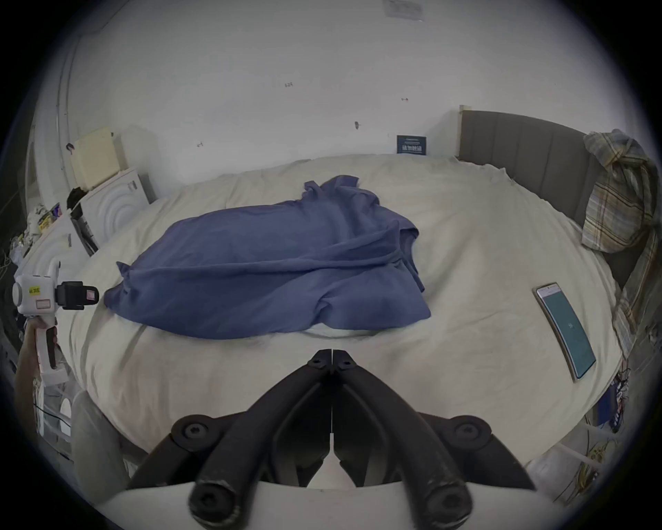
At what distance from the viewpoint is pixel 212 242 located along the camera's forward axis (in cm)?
35.4

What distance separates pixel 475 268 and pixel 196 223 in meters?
0.62

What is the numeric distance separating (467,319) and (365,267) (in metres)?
0.14

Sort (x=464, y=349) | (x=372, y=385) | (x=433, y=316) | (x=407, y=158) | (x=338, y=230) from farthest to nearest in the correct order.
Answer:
1. (x=407, y=158)
2. (x=338, y=230)
3. (x=433, y=316)
4. (x=464, y=349)
5. (x=372, y=385)

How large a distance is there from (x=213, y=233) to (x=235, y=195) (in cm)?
26.4

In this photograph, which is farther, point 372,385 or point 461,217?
point 461,217

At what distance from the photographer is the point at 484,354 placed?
15.3 cm

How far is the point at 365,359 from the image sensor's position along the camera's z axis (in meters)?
0.17

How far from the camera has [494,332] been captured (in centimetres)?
16.8

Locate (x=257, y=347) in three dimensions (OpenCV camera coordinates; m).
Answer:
(-0.082, 0.092, 0.196)

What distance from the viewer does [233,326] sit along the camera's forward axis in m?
0.20

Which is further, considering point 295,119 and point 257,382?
point 295,119

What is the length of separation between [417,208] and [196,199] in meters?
0.81

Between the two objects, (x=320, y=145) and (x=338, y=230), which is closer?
(x=338, y=230)

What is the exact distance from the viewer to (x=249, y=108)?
0.81 meters

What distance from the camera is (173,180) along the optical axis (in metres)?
1.06

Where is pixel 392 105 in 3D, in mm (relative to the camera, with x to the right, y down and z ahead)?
(330, -854, 784)

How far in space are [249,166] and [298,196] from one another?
0.81 meters

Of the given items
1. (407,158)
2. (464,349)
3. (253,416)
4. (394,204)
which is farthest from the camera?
(407,158)

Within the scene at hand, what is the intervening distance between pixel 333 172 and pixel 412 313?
0.60 metres

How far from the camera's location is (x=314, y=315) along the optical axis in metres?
0.20

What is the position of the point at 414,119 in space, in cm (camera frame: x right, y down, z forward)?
(46.1, -79.9, 81.8)

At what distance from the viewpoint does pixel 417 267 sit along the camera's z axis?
25.8 cm
